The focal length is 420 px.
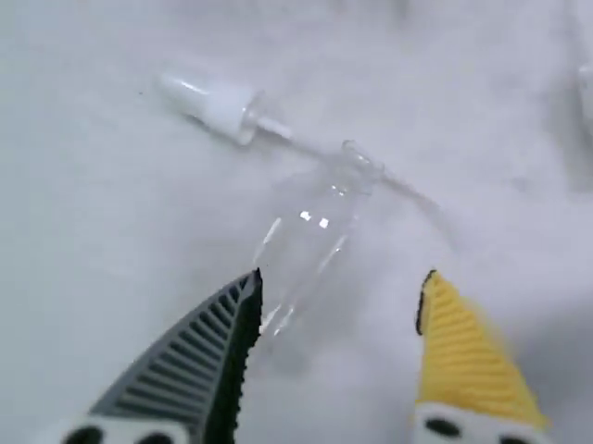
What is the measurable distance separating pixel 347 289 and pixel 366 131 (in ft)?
0.24

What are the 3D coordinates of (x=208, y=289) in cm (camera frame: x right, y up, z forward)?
(-4.7, -3.5, 21.9)

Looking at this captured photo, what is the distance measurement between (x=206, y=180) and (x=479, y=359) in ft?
0.46

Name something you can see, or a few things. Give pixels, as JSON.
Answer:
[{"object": "clear bottle", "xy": [309, 235]}]

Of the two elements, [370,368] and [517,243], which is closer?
[517,243]

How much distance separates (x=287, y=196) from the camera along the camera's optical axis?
187mm

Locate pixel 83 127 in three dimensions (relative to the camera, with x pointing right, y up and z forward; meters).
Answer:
(-0.104, 0.047, 0.205)

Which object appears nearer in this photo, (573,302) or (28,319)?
(573,302)

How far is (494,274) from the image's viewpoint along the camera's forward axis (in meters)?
0.17

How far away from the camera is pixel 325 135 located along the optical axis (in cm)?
17.2

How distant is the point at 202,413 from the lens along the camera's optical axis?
8.0cm

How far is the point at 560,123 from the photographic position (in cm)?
14.7

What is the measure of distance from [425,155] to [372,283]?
0.204 feet

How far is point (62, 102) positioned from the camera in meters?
0.20

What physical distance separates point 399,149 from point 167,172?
108 millimetres

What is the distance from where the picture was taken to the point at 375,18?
152mm

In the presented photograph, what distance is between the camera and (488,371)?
8.9 cm

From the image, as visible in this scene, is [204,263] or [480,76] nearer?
[480,76]
